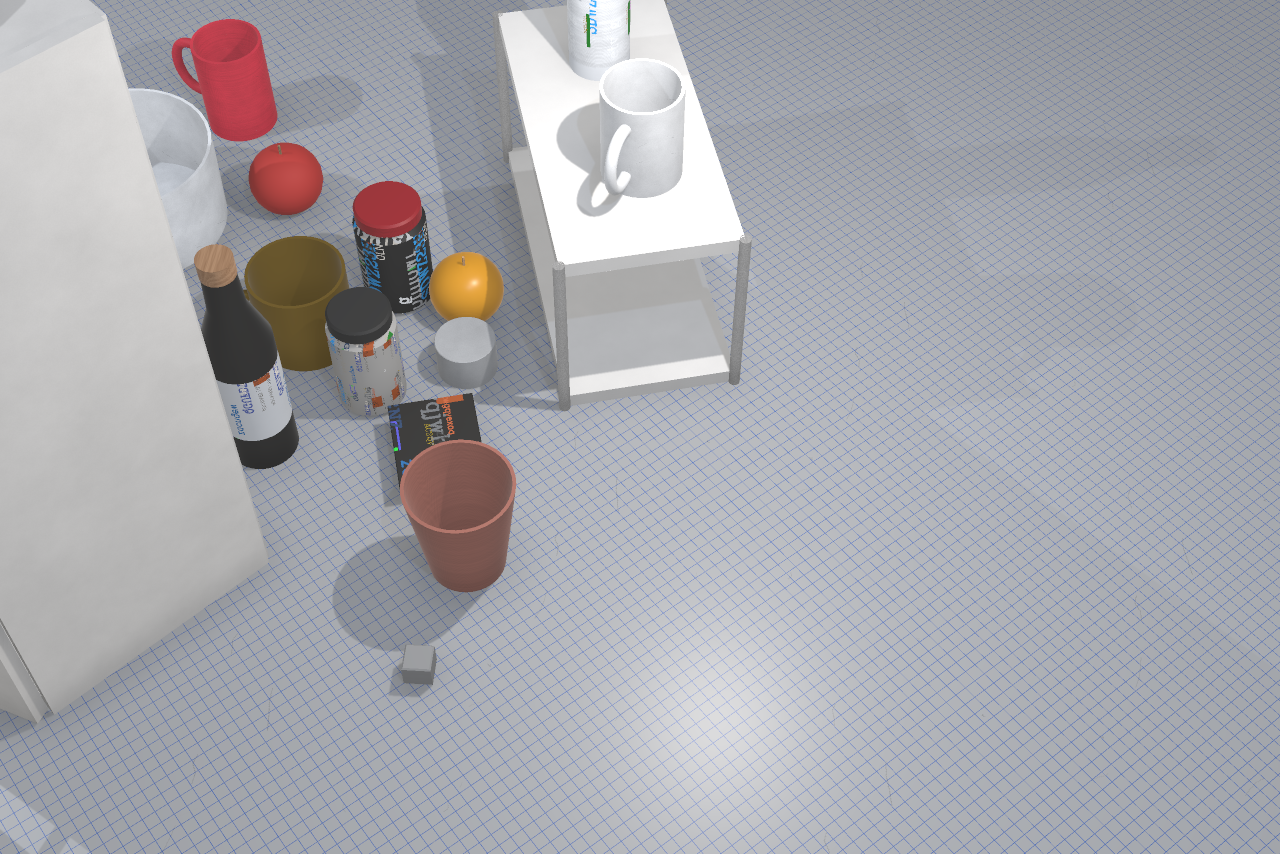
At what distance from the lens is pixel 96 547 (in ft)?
3.964

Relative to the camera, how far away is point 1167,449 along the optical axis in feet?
4.788

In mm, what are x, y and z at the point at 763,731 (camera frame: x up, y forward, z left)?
(-236, 1285, -96)

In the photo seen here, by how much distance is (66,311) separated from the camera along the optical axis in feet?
3.450

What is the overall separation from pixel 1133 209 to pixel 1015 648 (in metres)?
0.537

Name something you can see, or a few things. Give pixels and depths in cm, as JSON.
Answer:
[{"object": "block", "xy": [419, 664], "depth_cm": 129.3}]

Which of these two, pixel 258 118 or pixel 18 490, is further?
pixel 258 118

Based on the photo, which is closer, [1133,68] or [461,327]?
[461,327]

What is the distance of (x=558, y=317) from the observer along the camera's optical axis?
1.383 m

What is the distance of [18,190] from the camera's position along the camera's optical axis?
0.969 m

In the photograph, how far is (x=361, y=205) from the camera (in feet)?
4.840

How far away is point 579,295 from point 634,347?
8.2cm

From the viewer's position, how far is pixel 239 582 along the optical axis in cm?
136.5

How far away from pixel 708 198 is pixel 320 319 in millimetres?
360

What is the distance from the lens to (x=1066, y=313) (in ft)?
5.113

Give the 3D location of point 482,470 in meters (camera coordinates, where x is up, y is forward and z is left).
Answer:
(-0.035, 1.343, 0.128)

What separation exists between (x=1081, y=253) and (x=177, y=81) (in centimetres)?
94.9
